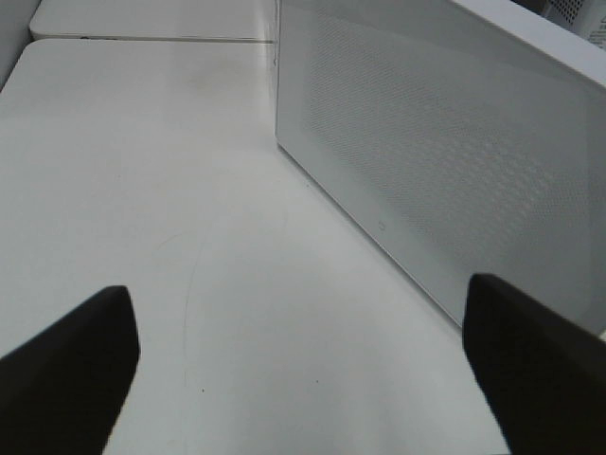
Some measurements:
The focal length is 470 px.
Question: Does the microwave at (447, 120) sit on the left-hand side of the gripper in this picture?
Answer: No.

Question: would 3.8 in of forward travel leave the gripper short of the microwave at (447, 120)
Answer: Yes.

